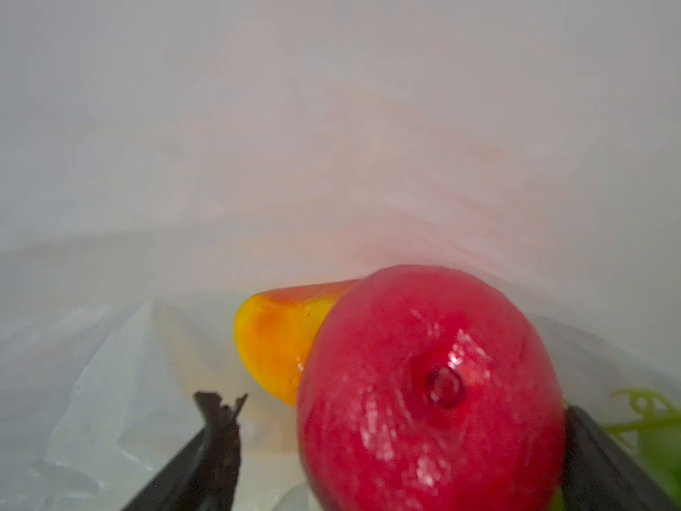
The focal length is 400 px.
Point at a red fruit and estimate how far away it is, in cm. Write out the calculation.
Position in the image: (430, 399)
Endpoints: (297, 413), (564, 413)
Size in the image = 564 - 297 = 267 px
Actual size ≈ 5.6 cm
Depth = focal length · actual size / size in the image = 400 · 5.6 / 267 = 8.4 cm
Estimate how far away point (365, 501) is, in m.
0.071
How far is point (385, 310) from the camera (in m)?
0.086
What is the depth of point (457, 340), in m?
0.083
